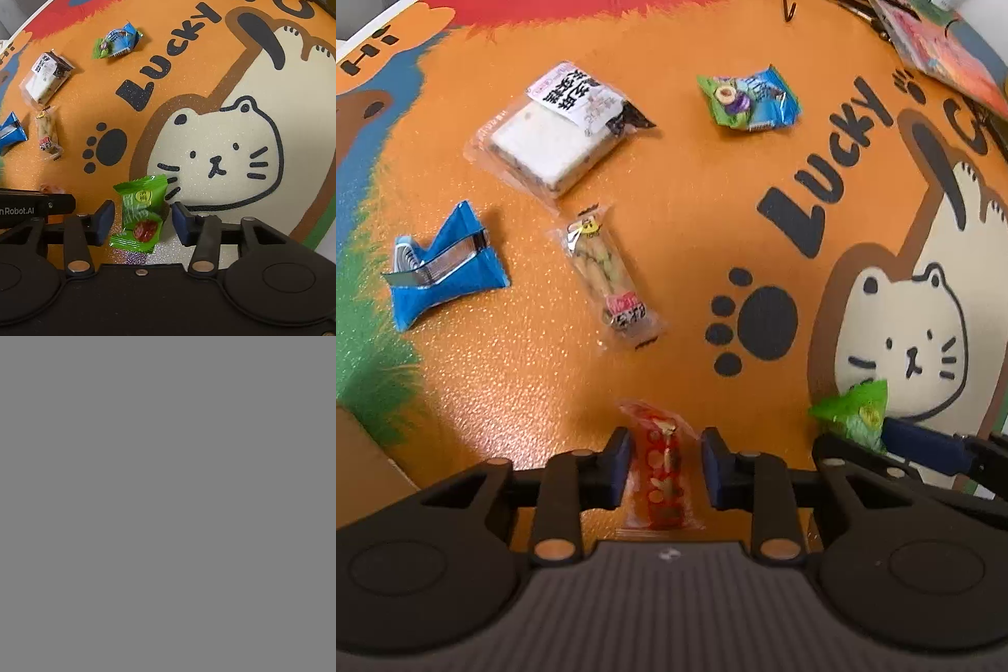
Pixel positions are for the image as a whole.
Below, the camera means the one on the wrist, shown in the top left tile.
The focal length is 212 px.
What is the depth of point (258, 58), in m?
0.175
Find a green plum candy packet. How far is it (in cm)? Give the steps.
Pixel: (141, 211)
Opposite edges: (136, 252), (141, 177)
Size in pixels = √((141 - 136)² + (252 - 177)²) = 75 px
Actual size ≈ 5.0 cm
Depth = focal length · actual size / size in pixels = 212 · 5.0 / 75 = 14.1 cm
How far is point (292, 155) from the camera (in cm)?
14.4
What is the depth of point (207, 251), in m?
0.065
